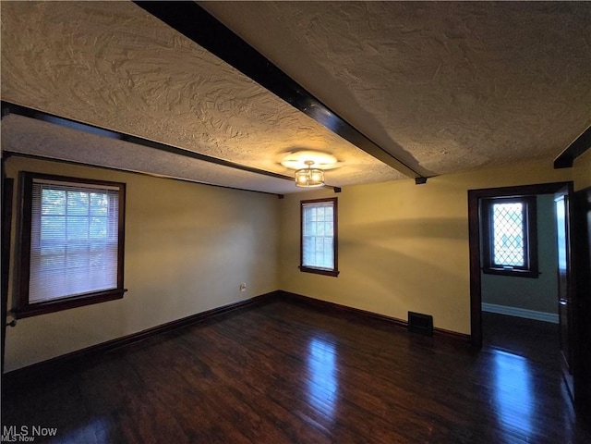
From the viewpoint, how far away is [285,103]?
129 cm

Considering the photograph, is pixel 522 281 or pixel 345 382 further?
pixel 522 281

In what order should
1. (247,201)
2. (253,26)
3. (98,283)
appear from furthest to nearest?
1. (247,201)
2. (98,283)
3. (253,26)

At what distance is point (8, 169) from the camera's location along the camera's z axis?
90.0 inches

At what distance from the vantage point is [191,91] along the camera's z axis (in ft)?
3.91

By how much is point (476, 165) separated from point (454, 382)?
229 cm

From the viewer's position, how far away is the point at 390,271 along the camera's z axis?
3.66 metres

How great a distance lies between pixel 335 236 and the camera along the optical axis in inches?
170

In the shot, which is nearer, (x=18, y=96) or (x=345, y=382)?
(x=18, y=96)

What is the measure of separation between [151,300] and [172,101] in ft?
9.66

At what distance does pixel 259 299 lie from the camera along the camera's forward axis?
4.72 m

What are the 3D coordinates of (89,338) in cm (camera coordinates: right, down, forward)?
(-240, 135, 275)

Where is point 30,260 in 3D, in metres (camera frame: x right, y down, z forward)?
(-2.67, 0.39, 2.38)

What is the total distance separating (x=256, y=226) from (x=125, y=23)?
4.05 m

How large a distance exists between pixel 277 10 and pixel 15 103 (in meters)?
1.53

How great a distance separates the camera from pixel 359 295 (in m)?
3.98

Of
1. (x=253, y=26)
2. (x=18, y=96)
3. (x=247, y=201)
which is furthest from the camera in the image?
(x=247, y=201)

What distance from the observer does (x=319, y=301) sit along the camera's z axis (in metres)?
4.51

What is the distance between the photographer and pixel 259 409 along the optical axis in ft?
6.38

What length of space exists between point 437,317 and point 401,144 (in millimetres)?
2546

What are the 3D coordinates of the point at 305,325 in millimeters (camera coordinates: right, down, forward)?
(150, 1595, 3654)

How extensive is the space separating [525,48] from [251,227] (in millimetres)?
4227

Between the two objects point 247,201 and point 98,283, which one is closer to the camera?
point 98,283
